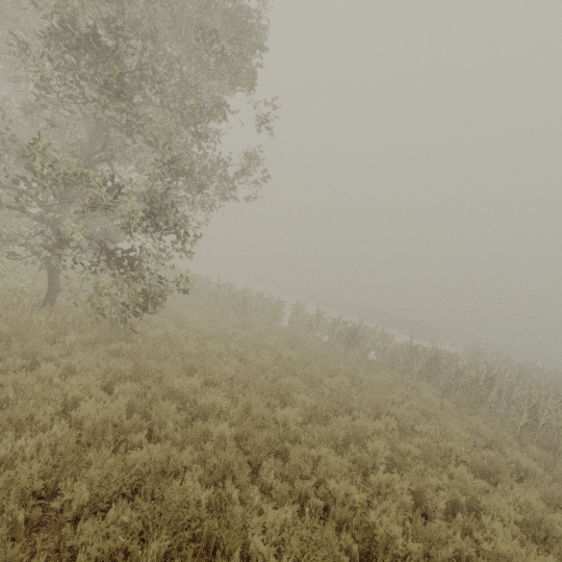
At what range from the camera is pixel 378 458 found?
269 inches

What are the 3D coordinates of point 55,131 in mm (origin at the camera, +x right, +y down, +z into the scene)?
(-8069, -5368, 11825)

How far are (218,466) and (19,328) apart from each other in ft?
20.6

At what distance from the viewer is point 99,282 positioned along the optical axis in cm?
772

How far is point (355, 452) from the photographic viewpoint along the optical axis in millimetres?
6873

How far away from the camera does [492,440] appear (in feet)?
30.9

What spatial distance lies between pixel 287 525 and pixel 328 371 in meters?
7.41

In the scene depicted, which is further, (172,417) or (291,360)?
(291,360)

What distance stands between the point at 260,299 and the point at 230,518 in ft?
54.0

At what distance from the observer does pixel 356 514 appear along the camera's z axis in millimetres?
4956

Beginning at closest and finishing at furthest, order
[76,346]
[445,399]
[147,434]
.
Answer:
[147,434]
[76,346]
[445,399]

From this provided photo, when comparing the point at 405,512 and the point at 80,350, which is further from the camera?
the point at 80,350

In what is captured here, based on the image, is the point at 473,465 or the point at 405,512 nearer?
the point at 405,512

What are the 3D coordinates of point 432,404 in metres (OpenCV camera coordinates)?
(4.88, 3.95, 10.84)

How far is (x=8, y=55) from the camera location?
6.89 metres

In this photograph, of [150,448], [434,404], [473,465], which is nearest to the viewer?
[150,448]

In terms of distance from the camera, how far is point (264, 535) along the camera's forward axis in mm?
4188

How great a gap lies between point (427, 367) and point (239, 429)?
1165 cm

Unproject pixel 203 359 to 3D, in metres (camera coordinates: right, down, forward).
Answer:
(-2.21, 2.23, 9.70)

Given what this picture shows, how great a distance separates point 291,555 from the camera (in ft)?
13.0

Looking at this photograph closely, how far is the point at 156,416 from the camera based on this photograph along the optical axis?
613 cm

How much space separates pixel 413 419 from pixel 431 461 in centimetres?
195
